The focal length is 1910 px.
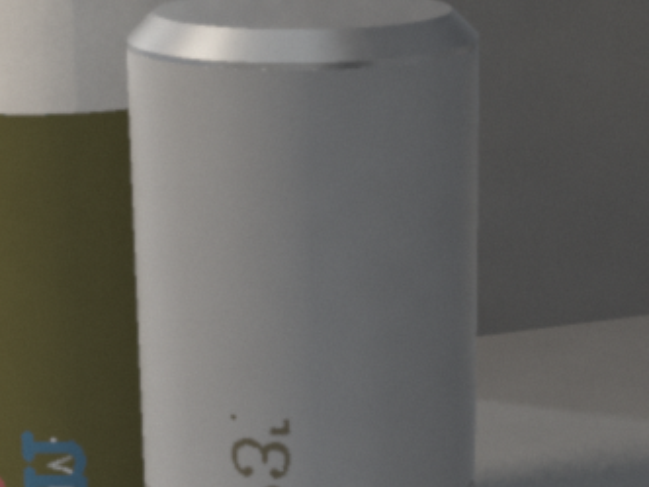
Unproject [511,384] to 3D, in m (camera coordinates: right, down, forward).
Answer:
(0.048, 0.036, 0.485)

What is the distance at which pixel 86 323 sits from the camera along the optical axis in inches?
12.62

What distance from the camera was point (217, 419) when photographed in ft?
0.919

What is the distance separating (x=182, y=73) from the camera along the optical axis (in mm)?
270

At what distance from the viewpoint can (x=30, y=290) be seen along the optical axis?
1.045ft

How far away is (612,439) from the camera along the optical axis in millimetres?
445

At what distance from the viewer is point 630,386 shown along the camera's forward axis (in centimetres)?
48.2

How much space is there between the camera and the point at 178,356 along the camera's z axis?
28.3cm

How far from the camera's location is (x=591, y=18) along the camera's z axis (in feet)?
1.688

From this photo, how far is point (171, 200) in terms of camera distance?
277 millimetres
